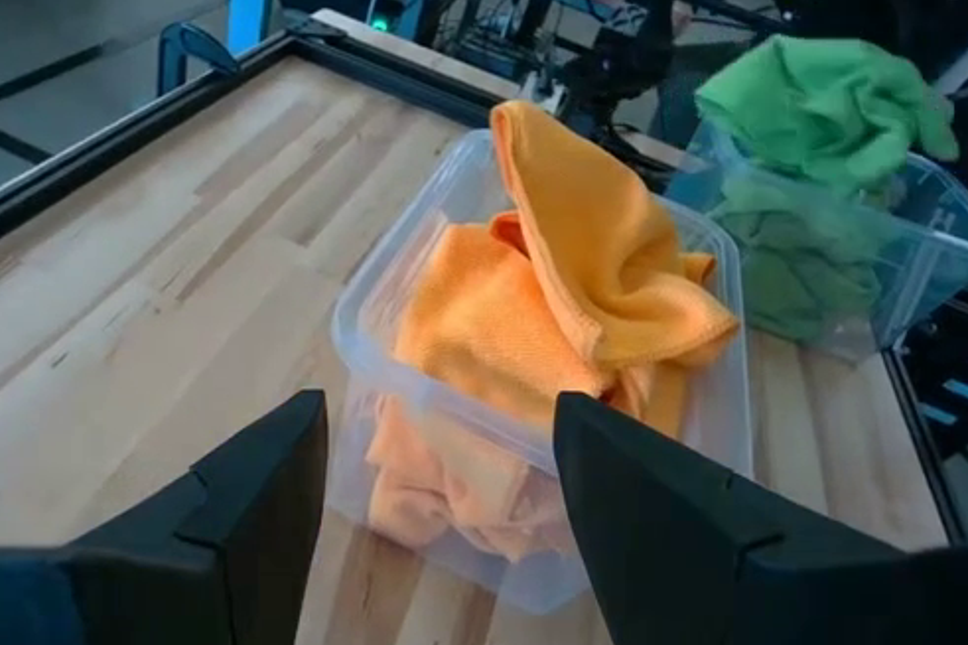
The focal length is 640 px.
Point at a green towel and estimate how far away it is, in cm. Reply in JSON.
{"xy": [823, 103], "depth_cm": 49.9}
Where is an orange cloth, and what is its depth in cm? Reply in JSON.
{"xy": [558, 306], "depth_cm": 26.7}
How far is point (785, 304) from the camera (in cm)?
59.0
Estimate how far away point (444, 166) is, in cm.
38.7
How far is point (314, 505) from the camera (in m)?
0.093
